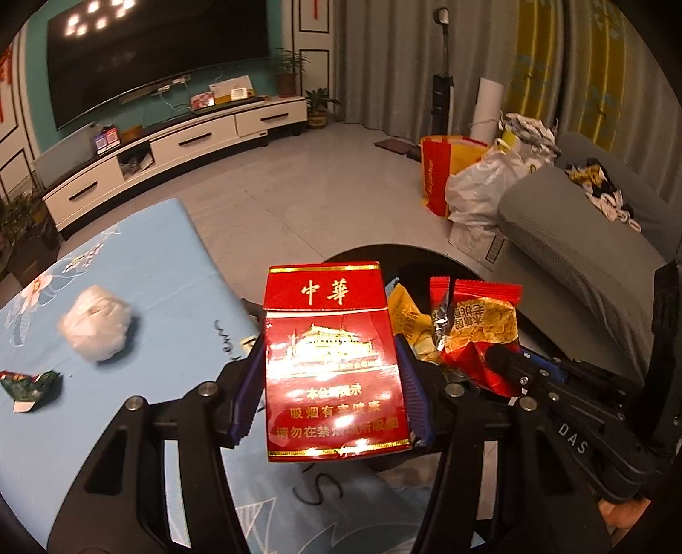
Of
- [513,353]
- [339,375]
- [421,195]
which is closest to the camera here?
[339,375]

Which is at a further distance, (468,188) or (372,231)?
(372,231)

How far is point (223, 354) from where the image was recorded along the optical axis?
0.665ft

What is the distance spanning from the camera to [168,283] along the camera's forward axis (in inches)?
10.21

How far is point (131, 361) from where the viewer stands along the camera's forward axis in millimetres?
188

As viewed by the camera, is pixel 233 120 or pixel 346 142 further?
pixel 346 142

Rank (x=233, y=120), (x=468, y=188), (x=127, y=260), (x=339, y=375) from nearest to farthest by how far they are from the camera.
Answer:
1. (x=339, y=375)
2. (x=127, y=260)
3. (x=468, y=188)
4. (x=233, y=120)

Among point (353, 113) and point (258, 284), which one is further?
point (353, 113)

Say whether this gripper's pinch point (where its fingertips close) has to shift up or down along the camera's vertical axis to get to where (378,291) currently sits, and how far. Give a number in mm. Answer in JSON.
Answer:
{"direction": "up", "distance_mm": 27}

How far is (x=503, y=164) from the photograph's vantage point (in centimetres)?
66.6

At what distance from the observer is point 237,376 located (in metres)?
0.084

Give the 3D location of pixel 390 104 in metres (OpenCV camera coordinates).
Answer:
(0.506, -1.429, 1.839)

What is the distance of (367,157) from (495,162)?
1062 mm

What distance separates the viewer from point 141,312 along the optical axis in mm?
230

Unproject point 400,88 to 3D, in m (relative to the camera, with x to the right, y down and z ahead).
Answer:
(0.562, -1.489, 1.658)

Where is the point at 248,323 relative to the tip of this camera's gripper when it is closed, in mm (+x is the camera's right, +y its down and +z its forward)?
(-75, 11, 98)

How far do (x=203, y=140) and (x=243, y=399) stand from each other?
6.021 ft

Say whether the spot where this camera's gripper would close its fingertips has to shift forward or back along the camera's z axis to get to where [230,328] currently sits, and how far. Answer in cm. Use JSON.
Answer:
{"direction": "forward", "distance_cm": 9.1}

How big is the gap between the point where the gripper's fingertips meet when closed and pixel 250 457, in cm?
11.0

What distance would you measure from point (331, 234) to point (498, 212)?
2.067 feet

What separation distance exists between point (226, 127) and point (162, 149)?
0.462m

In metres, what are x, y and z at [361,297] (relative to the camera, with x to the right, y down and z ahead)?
(0.014, 0.011, 0.117)

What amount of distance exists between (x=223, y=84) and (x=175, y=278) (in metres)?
1.969

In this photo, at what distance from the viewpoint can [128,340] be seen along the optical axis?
204 mm

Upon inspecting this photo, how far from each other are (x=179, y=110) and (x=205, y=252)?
1.840 metres

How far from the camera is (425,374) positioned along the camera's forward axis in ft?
0.280

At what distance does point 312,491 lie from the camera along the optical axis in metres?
0.129
